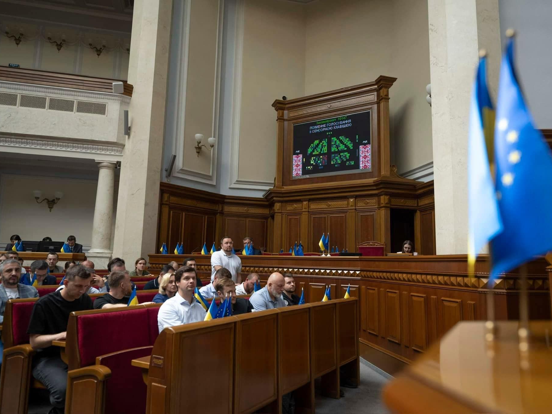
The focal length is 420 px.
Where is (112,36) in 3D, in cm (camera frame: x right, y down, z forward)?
(-557, -584, 1426)

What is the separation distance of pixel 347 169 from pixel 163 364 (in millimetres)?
8788

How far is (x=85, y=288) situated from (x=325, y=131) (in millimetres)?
8623

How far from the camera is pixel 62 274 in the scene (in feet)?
21.2

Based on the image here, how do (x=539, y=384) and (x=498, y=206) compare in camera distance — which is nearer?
(x=539, y=384)

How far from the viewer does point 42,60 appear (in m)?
13.6

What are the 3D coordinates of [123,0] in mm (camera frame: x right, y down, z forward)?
(-4875, -6582, 13318)

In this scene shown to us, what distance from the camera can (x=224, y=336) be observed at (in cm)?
275

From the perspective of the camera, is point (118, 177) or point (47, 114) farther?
point (118, 177)

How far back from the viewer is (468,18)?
246 inches

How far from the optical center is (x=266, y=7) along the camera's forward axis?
43.5ft

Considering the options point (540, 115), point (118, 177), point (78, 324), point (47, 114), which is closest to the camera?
point (78, 324)

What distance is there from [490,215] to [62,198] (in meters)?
12.9

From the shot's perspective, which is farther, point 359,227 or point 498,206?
point 359,227

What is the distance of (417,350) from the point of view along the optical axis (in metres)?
4.60

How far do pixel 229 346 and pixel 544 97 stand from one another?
6121mm

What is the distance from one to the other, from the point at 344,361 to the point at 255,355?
1645 millimetres

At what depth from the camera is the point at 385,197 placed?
9.81m

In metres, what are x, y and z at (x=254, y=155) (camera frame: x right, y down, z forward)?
(-0.65, -1.55, 12.44)

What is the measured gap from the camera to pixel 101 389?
2647 millimetres

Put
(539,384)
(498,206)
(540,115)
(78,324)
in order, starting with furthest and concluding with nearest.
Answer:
(540,115)
(78,324)
(498,206)
(539,384)

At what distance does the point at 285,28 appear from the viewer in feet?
44.1

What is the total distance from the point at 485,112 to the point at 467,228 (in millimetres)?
5024
